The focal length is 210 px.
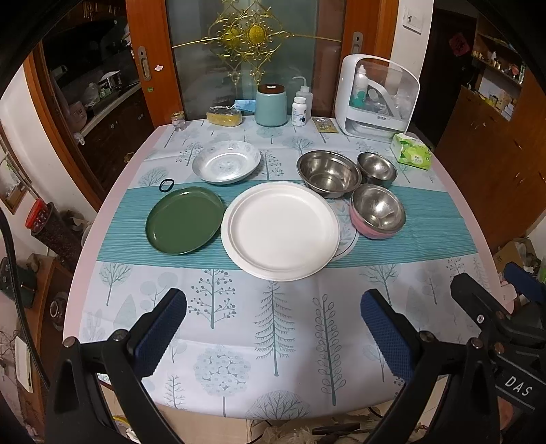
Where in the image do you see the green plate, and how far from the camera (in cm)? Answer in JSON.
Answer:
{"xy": [184, 222], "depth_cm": 41.1}

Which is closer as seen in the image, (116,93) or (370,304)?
(370,304)

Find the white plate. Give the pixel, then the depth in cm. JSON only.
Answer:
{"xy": [280, 229], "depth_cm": 40.9}

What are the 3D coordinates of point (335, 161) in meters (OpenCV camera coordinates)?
(0.157, -0.173, 0.481)

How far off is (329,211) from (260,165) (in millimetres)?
224

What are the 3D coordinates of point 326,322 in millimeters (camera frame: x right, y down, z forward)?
(87, 146, 307)

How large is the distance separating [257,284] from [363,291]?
18.7cm

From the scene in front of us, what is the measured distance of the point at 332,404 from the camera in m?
0.229

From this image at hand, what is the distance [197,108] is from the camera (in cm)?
69.5

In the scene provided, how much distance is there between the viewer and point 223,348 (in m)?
0.283

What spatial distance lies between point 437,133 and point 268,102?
2.837 m

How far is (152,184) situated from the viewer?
489mm

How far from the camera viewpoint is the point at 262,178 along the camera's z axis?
495 mm

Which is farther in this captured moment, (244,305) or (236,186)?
(236,186)

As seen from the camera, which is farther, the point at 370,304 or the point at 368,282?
the point at 368,282

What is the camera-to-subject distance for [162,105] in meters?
0.647

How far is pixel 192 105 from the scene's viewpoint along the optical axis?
0.677m

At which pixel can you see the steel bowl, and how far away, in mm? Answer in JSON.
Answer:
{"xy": [378, 208], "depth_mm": 392}

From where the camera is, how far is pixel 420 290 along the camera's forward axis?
32.9 cm

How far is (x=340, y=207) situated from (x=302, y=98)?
16.29 inches

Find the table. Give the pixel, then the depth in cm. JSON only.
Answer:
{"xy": [102, 239], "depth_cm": 39.0}
